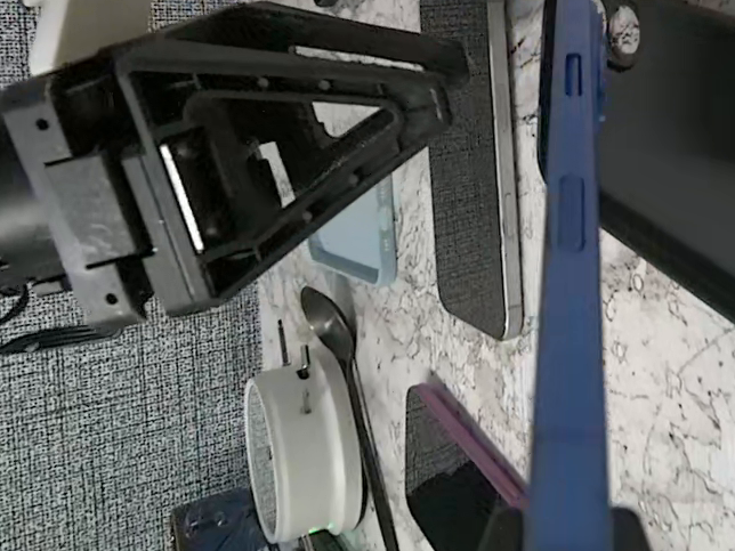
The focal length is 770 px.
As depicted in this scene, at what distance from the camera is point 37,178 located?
0.730ft

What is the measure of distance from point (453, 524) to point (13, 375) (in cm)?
57.2

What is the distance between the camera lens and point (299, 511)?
54.6cm

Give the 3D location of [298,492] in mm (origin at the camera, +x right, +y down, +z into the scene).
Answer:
(-34, 121, 540)

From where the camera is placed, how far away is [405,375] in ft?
1.496

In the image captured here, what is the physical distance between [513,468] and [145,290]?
0.182 metres

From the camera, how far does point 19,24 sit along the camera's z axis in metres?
0.790

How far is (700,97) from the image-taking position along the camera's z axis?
0.636ft

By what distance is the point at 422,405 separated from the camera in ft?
1.334

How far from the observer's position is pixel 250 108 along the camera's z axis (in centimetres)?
26.2

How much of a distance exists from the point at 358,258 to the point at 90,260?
0.947ft

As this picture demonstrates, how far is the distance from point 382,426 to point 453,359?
0.123 metres

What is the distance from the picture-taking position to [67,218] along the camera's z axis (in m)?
0.225

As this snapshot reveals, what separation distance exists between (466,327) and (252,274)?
0.166m

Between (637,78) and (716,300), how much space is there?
68 mm

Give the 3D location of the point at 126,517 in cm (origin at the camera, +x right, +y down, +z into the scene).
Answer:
(-21.6, 20.9, 89.5)

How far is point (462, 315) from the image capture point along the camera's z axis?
0.356m

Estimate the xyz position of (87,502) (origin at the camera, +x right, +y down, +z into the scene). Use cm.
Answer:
(-24.7, 19.0, 88.1)
